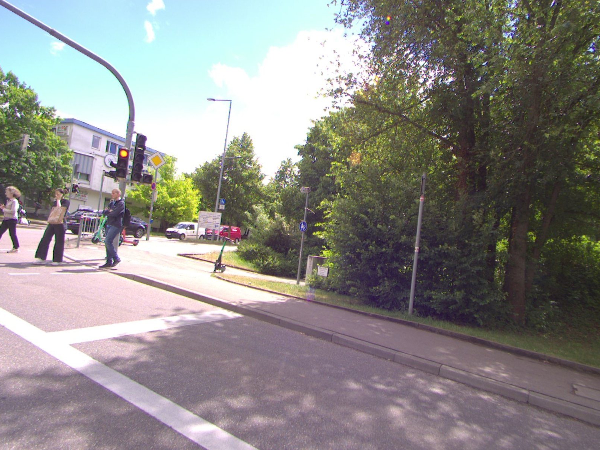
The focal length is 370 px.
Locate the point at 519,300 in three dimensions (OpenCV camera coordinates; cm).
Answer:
(535, 178, 871)

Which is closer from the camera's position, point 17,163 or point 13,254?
point 13,254

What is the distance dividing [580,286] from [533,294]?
2.30 m

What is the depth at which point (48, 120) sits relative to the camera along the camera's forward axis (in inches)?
1353

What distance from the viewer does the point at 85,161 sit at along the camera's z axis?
41.2 metres

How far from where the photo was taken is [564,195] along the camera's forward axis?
836 centimetres

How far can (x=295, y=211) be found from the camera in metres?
25.4

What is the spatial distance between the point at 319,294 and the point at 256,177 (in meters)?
20.1

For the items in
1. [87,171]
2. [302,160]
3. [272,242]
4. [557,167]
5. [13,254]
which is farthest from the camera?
[87,171]

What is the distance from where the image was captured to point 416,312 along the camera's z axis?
8.39m

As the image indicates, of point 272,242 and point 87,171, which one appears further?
point 87,171

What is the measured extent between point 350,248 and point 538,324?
194 inches

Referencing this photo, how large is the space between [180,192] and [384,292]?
1738 inches

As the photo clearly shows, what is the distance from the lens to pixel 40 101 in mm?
32019

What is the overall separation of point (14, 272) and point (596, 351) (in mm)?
11729

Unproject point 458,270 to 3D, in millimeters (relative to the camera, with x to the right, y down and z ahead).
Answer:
(3520, 971, 8046)

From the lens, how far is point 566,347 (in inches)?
281

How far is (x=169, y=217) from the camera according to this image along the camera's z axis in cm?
4685

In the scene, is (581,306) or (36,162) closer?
(581,306)

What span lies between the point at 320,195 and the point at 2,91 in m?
28.6

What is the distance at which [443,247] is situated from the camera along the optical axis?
8748 mm

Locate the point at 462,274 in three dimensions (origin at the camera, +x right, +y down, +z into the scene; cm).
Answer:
(361, 106, 801)

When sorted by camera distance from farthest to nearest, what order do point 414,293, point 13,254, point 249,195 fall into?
point 249,195
point 13,254
point 414,293
